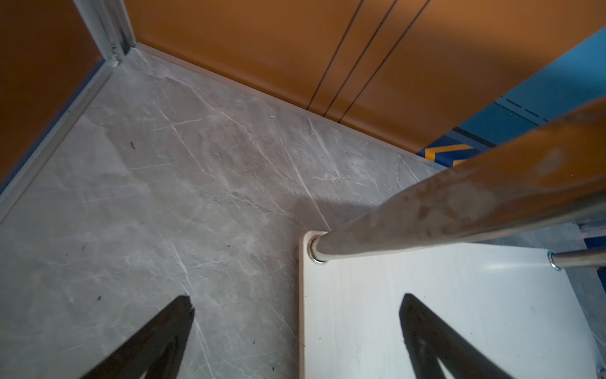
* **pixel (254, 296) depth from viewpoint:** 0.269 meters
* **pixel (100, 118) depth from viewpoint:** 0.285 meters
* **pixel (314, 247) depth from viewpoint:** 0.241 meters
